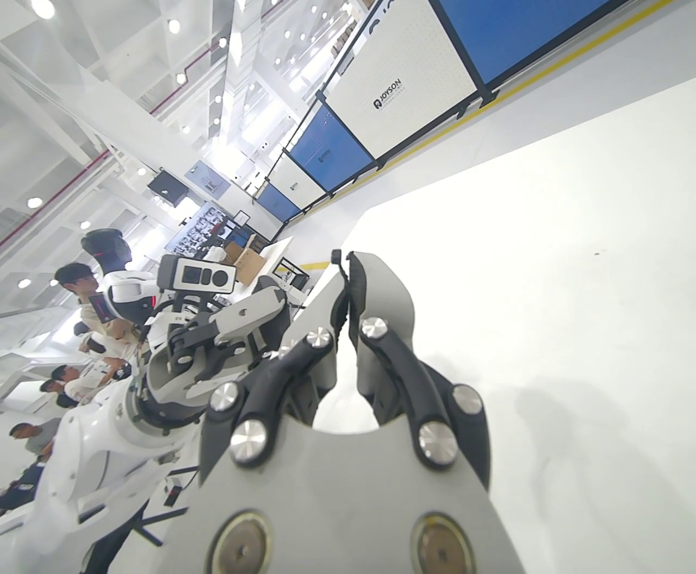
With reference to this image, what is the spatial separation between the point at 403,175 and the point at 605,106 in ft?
4.683

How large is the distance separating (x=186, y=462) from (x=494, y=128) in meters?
4.069

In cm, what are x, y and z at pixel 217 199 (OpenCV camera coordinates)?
(-273.0, -151.2, 492.0)

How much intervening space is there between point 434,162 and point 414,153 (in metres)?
0.513

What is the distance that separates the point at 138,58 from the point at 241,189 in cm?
248.1

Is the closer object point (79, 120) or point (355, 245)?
point (355, 245)

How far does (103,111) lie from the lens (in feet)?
12.706

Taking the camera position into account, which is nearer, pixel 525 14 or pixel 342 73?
pixel 525 14

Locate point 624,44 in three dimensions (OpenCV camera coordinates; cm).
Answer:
(142.5, -120.6, 127.4)

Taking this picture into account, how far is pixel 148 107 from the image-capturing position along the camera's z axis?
4.496 meters

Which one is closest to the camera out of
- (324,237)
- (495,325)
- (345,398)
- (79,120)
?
(495,325)

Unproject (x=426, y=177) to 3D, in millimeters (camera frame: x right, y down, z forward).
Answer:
(616, -797, 2038)

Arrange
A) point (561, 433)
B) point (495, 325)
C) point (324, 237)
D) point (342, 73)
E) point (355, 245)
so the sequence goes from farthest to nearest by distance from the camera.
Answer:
1. point (324, 237)
2. point (342, 73)
3. point (355, 245)
4. point (495, 325)
5. point (561, 433)

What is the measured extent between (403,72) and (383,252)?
235.1 cm

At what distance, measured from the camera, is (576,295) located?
0.216 meters

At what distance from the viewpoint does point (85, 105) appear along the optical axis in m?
3.704

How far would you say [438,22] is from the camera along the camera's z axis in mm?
1757

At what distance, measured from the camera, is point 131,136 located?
413.4 cm

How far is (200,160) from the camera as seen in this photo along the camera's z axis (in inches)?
185.02

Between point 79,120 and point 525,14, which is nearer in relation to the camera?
point 525,14

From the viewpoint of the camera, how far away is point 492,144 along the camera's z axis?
1637mm

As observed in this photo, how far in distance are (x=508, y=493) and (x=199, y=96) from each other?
6.369 m

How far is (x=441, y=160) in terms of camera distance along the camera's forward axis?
2.026 meters
